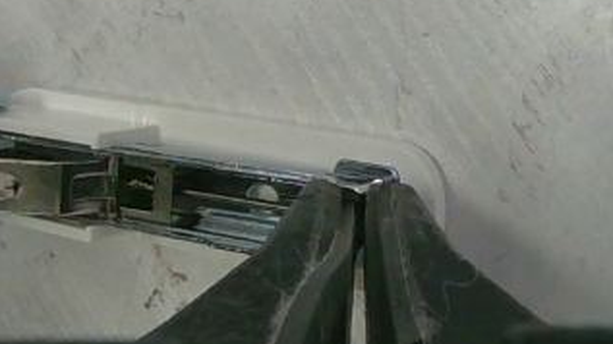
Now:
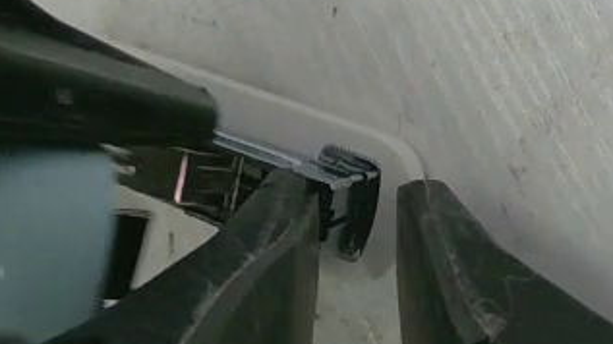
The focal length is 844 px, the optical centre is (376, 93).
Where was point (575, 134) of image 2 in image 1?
[576, 86]
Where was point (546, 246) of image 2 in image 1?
[558, 195]
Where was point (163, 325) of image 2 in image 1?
on the gripper
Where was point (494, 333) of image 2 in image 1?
on the gripper
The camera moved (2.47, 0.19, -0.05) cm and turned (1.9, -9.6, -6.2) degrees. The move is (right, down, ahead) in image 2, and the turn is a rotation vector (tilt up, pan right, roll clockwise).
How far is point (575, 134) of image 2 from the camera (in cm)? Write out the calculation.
Match in image 1: (576, 86)
Lens distortion: small
Corrected for the turn = (576, 86) rotated by (-1.9, 9.6, 6.2) degrees = (731, 145)
Disparity in x = 731 - 575 = 156 px
Pixels from centre = 731 - 376 = 355 px
Depth = (focal length · move right - pixels from centre · move ahead) / disparity = (844 · 2.47 - 355 · (-0.05)) / 156 = (2084.68 - (-17.75)) / 156 = 2102.43 / 156 = 13.5 cm
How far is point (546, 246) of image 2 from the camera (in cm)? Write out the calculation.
Match in image 1: (558, 195)
Lens distortion: small
Corrected for the turn = (558, 195) rotated by (-1.9, 9.6, 6.2) degrees = (699, 258)
Disparity in x = 699 - 546 = 153 px
Pixels from centre = 699 - 376 = 323 px
Depth = (focal length · move right - pixels from centre · move ahead) / disparity = (844 · 2.47 - 323 · (-0.05)) / 153 = (2084.68 - (-16.15)) / 153 = 2100.83 / 153 = 13.7 cm
